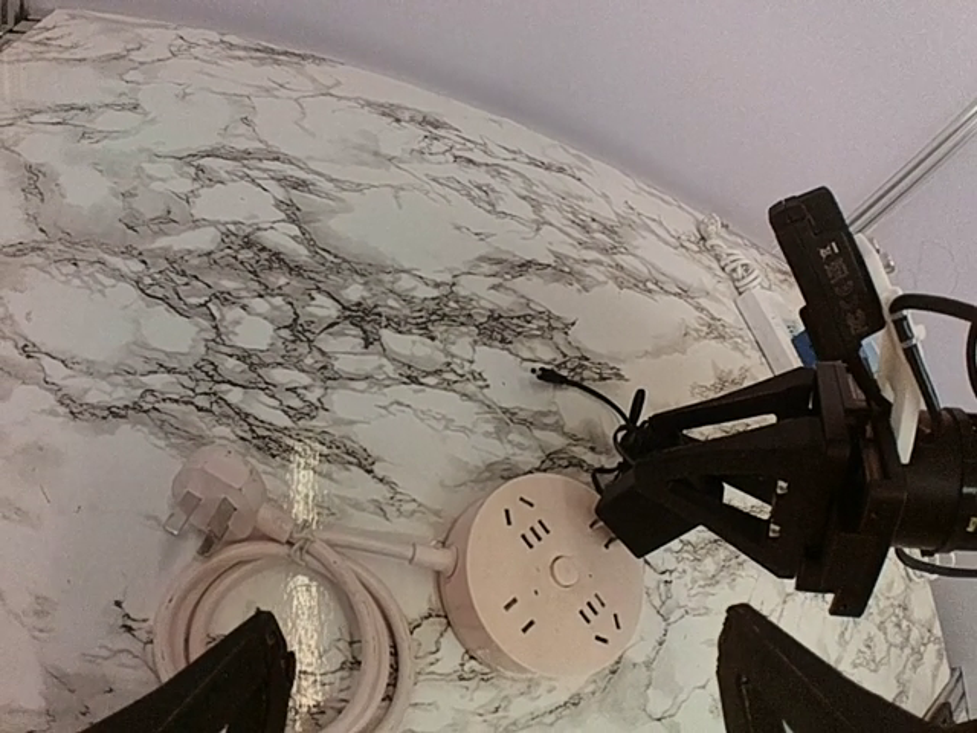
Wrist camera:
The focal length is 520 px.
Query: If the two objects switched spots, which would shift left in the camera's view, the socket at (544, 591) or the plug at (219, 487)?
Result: the socket
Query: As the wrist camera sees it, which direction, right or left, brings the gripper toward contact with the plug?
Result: left
